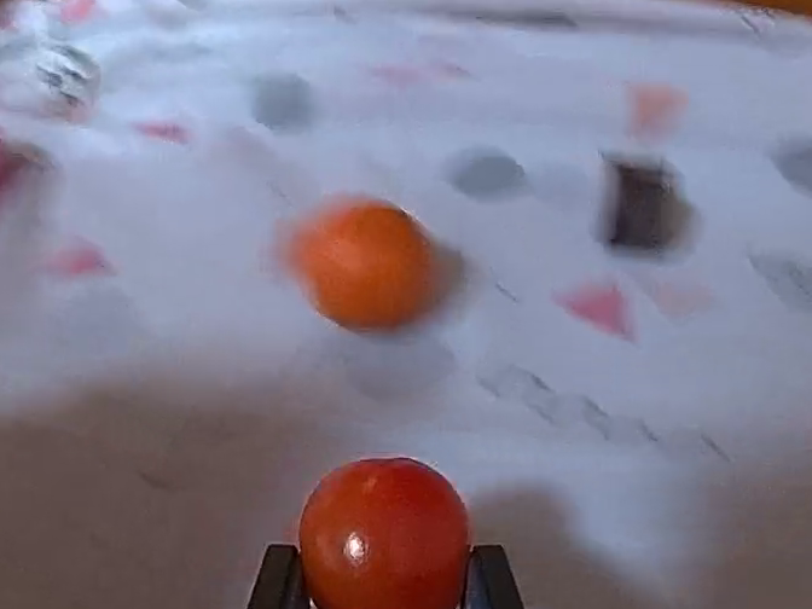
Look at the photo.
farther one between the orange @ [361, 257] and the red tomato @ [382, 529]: the orange
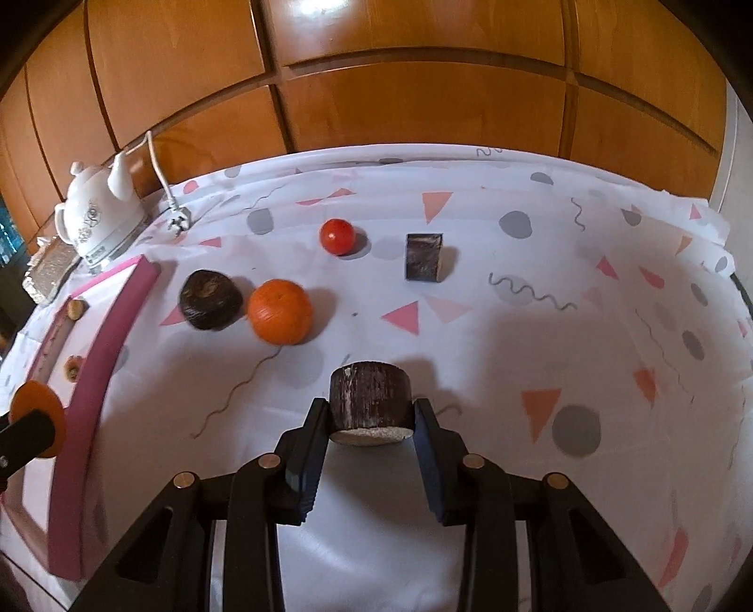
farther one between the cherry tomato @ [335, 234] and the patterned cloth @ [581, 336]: the cherry tomato
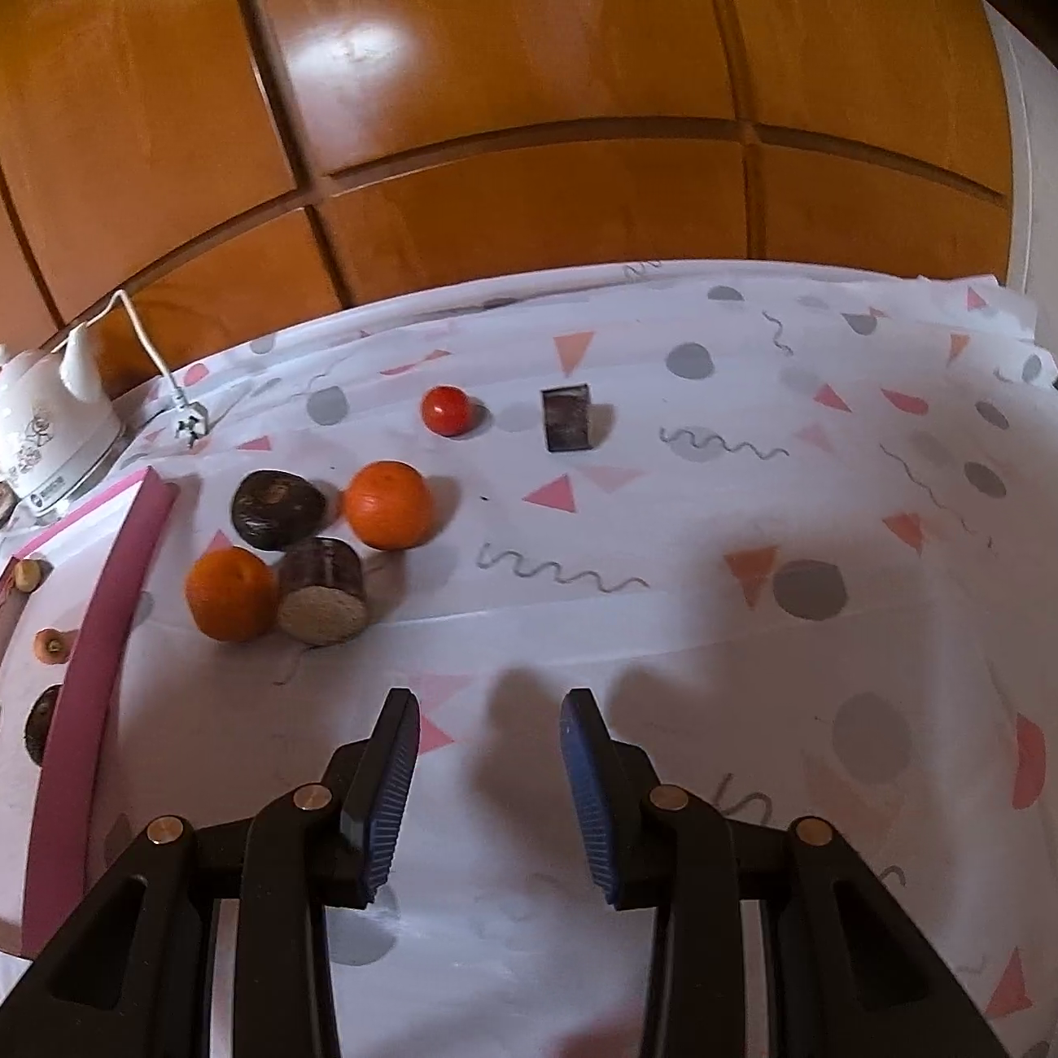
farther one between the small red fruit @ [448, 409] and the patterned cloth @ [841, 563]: the small red fruit
